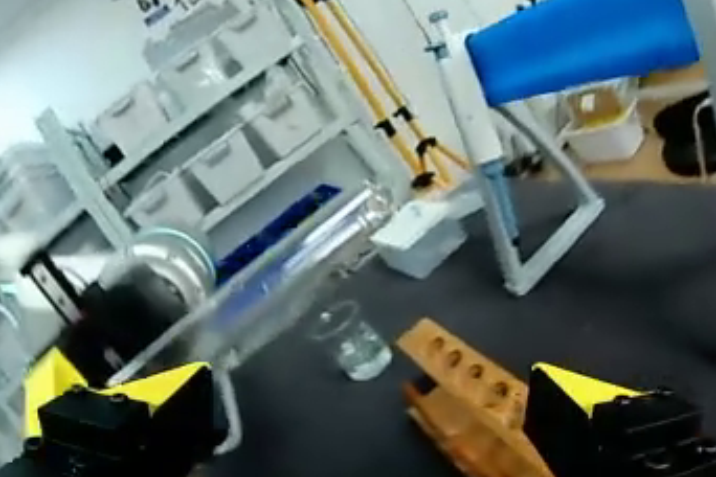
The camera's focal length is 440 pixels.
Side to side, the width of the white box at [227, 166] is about 0.25 m.
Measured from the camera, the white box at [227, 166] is 1.73 m away.
